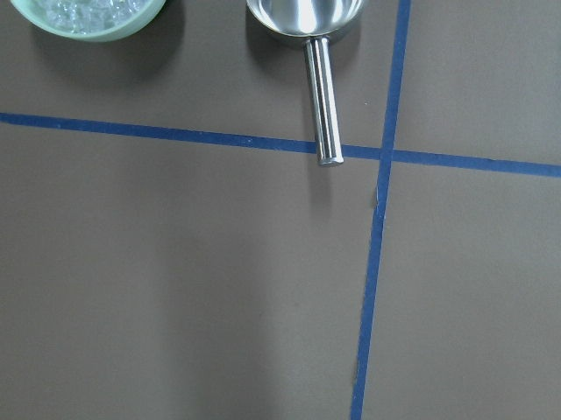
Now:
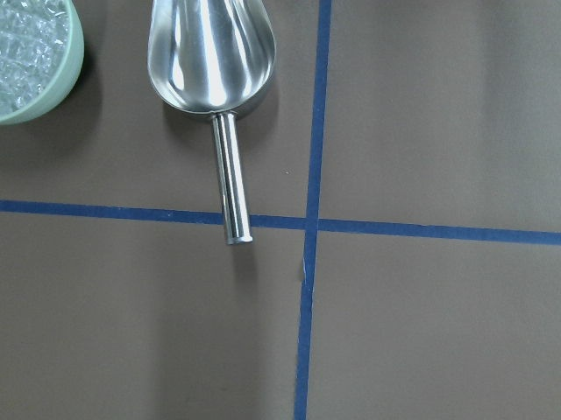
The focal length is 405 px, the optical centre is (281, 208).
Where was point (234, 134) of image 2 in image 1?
[328, 59]
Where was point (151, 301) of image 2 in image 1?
[229, 222]
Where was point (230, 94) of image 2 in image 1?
[319, 20]
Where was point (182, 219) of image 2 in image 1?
[262, 145]
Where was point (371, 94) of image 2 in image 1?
[452, 29]
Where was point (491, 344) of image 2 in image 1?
[547, 272]
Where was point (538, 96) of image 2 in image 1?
out of view
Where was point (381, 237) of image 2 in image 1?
[452, 169]
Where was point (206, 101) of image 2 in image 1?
[296, 26]
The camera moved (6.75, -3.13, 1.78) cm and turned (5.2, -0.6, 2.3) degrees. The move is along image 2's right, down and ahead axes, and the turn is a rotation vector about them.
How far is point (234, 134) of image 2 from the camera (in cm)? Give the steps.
In image 1: (328, 59)
Lens distortion: small
With the camera's turn undone = (328, 59) rotated by (-5.2, 0.6, -2.3) degrees = (326, 98)
Disparity in x = 326 - 234 = 92 px
Pixels from centre = 326 - 281 = 45 px
Depth = (focal length × move right - pixels from centre × move ahead) / disparity = (405 × 6.75 - 45 × 1.78) / 92 = (2733.75 - 80.1) / 92 = 2653.65 / 92 = 28.8 cm
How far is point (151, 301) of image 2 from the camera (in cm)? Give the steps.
In image 1: (229, 222)
Lens distortion: small
With the camera's turn undone = (229, 222) rotated by (-5.2, 0.6, -2.3) degrees = (234, 261)
Disparity in x = 234 - 151 = 83 px
Pixels from centre = 234 - 281 = -47 px
Depth = (focal length × move right - pixels from centre × move ahead) / disparity = (405 × 6.75 - (-47) × 1.78) / 83 = (2733.75 - (-83.66)) / 83 = 2817.41 / 83 = 33.9 cm
